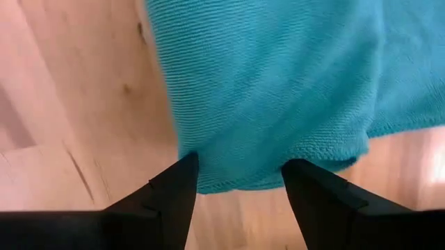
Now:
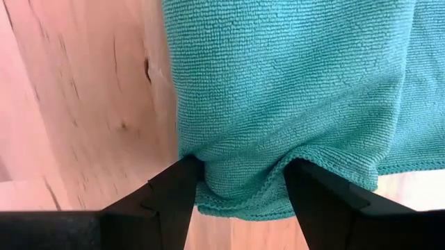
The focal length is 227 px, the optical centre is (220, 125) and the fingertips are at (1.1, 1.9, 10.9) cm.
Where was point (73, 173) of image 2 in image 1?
[88, 140]
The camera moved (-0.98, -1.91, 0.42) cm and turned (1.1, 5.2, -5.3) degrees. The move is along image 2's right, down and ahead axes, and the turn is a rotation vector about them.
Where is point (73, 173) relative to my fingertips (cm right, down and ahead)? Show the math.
In image 1: (88, 140)
Lens distortion: small
Corrected for the turn = (88, 140) rotated by (-1.1, -5.2, 5.3) degrees = (58, 131)
Parallax in y = 131 − 173 = -42 px
Pixels from centre = 131 − 125 = 6 px
Depth = (focal length × move down − pixels from centre × move ahead) / parallax = (227 × (-1.91) − 6 × 0.42) / (-42) = (-433.57 − 2.52) / (-42) = -436.09 / (-42) = 10.4 cm
Right of the camera = (x − centre x) × depth / focal length = (73 − 220) × 10.4 / 227 = -6.7 cm
Down from the camera = (y − centre y) × depth / focal length = (173 − 125) × 10.4 / 227 = 2.2 cm
Offset = (right, down, depth) − fingertips = (-6.7, 2.2, 10.4) − (1.1, 1.9, 10.9) = (-7.8, 0.3, -0.5) cm
Is that point where the fingertips would close? no
